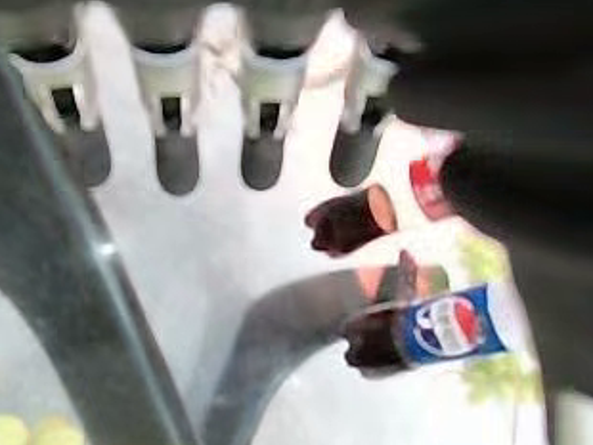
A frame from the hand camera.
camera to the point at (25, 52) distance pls 0.129m
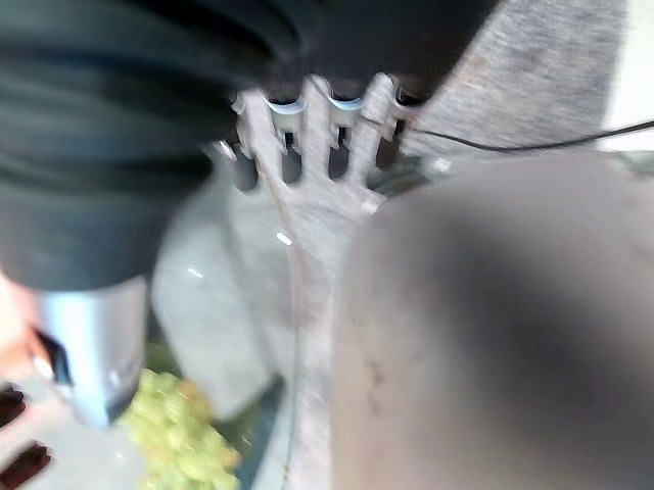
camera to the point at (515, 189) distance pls 0.098m
